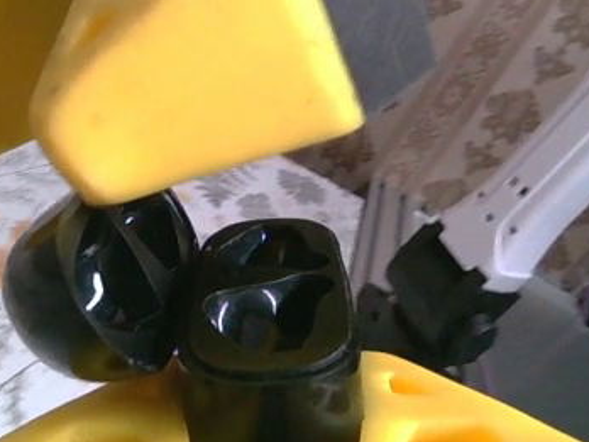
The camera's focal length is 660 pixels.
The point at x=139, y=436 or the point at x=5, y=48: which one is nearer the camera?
point at x=139, y=436
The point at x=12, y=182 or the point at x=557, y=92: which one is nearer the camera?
point at x=12, y=182
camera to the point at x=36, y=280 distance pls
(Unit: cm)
7.0
